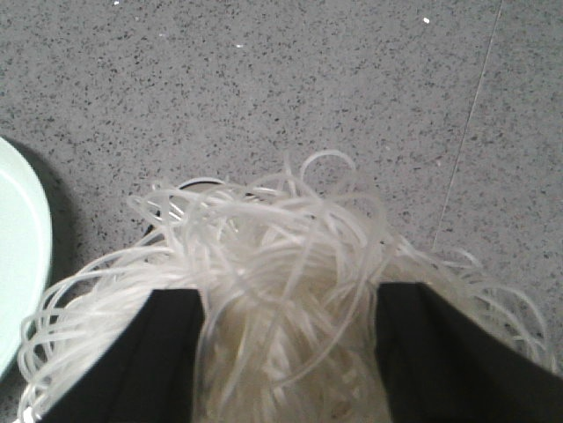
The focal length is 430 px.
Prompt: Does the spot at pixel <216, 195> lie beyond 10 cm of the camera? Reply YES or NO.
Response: YES

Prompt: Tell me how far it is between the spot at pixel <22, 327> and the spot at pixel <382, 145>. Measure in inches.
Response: roughly 8 in

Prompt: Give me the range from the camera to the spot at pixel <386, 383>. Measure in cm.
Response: It's 10 cm away.

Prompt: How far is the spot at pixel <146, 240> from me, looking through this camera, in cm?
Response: I'd say 22 cm.

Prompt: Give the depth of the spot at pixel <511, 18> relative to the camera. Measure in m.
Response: Approximately 0.31 m.

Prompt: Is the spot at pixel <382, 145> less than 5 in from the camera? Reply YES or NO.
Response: NO

